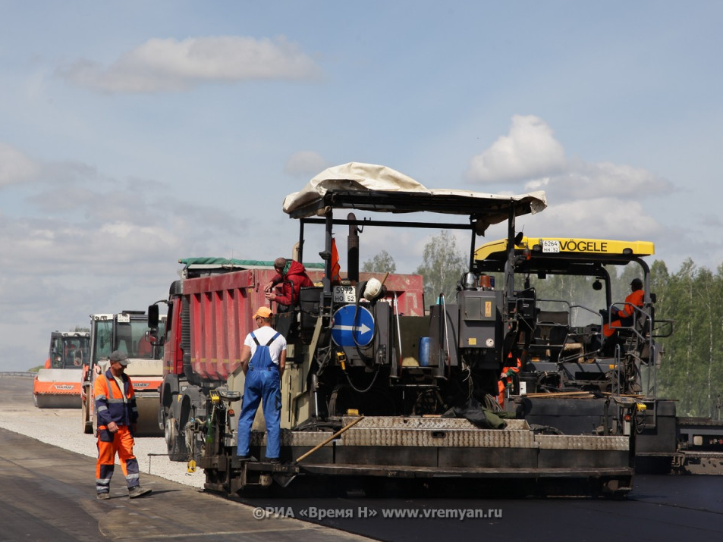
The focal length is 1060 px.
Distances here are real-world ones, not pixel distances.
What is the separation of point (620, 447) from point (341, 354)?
2854 millimetres

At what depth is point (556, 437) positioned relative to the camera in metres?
10.2

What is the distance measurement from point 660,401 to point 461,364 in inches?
149

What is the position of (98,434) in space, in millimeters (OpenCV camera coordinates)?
(-2753, 1714, 11169)

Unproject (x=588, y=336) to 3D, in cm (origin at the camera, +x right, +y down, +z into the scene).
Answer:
(315, 92, 1467)

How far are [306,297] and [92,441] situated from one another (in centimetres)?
1041

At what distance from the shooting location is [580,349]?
1448 centimetres

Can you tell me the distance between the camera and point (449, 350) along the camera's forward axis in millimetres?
10496

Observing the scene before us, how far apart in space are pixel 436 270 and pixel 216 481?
49.9 meters

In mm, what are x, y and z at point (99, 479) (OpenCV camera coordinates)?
(-2633, 2099, 10747)

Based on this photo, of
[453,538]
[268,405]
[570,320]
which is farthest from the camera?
[570,320]

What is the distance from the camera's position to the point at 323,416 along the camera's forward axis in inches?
416

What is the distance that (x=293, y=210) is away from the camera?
36.5 ft

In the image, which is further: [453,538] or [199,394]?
[199,394]

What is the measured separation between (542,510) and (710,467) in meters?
4.86

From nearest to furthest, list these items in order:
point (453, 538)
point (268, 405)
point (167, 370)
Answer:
1. point (453, 538)
2. point (268, 405)
3. point (167, 370)

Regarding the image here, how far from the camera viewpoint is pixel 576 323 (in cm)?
1566

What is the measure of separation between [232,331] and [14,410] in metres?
19.9

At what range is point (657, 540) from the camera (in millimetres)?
8003

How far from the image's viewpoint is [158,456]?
16.5 meters

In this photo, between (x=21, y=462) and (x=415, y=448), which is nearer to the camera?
(x=415, y=448)

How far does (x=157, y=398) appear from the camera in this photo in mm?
20751

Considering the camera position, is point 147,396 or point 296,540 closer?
point 296,540
